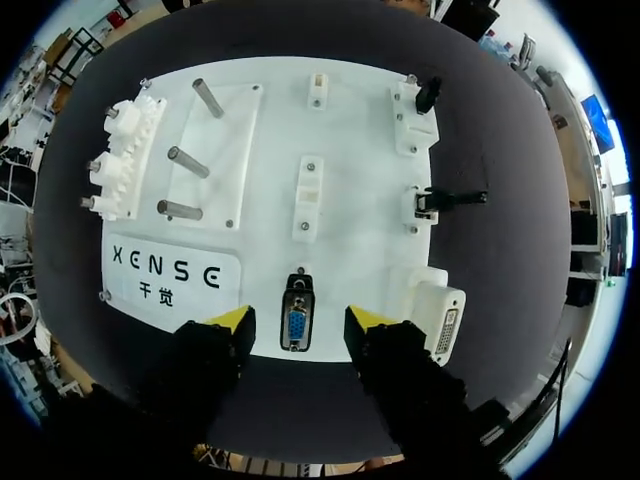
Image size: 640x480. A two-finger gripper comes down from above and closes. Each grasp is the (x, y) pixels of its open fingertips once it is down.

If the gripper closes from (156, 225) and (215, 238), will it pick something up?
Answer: No

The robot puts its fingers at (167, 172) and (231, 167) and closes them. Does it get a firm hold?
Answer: Yes

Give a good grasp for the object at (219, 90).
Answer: [[158, 155], [253, 150]]

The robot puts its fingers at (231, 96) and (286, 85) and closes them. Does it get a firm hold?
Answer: No

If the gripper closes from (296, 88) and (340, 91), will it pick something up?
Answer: Yes

